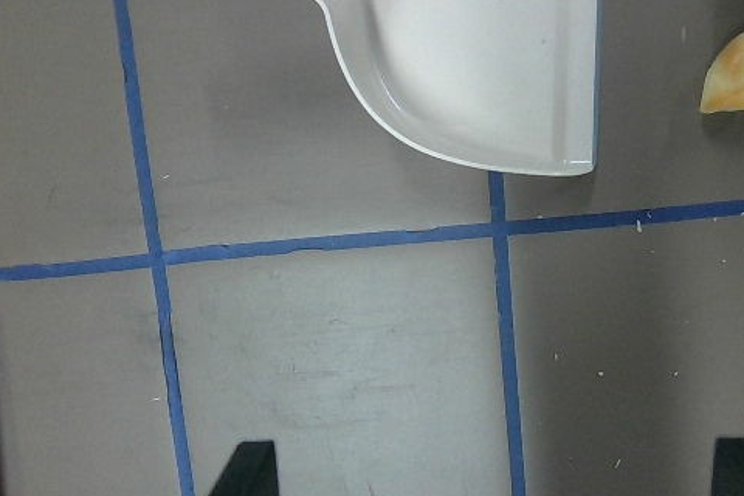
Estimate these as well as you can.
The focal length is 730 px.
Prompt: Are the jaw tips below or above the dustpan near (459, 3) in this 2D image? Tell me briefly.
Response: In the 2D image, the jaw tips are below the dustpan near (459, 3).

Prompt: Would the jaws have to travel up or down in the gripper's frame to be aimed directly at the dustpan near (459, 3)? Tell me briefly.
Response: It's up in the gripper's frame.

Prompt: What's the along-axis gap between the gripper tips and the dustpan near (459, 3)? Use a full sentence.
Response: The gripper's remaining advance to be level with the dustpan near (459, 3) is 34.1 cm.

